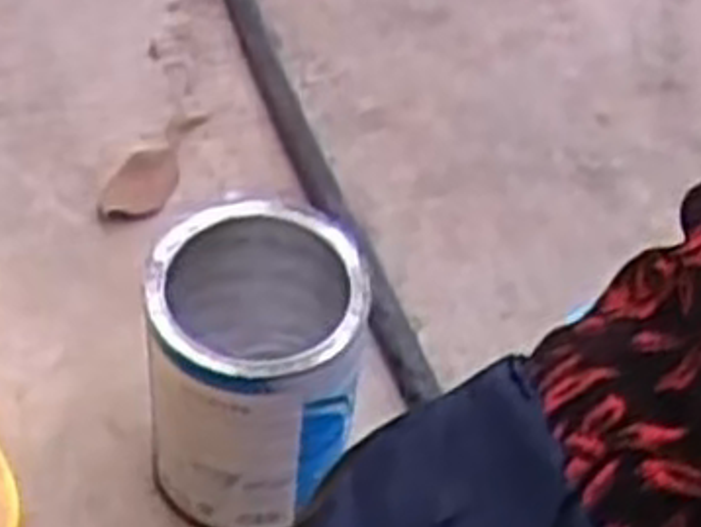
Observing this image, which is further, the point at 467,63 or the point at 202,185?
the point at 467,63

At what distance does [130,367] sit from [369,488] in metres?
0.671

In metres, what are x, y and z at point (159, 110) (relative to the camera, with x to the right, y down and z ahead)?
(-0.156, -0.124, 1.157)

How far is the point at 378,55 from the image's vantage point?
1.237 metres

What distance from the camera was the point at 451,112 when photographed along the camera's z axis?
1181 mm

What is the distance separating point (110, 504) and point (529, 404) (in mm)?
624

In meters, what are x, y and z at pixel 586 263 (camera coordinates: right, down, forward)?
(0.179, 0.000, 1.073)

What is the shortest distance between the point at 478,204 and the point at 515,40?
0.681ft

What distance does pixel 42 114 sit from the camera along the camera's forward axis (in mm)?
1127

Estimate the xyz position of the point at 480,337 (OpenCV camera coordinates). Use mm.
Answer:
(95, 54, 1032)

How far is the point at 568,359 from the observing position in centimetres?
34.4

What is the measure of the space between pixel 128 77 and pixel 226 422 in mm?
465

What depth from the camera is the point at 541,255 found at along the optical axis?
3.550ft

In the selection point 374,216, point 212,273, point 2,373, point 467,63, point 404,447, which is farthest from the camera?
point 467,63

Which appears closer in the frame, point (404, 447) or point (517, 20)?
point (404, 447)

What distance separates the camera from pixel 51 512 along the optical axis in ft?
2.941

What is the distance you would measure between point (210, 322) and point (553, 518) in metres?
0.612

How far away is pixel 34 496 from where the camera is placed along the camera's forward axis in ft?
2.954

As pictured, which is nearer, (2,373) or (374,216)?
(2,373)

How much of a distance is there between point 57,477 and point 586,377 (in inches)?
25.54

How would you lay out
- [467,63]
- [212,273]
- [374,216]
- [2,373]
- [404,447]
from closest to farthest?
[404,447] < [212,273] < [2,373] < [374,216] < [467,63]

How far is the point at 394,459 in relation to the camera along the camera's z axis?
33.9cm

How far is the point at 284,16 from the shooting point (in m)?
1.236
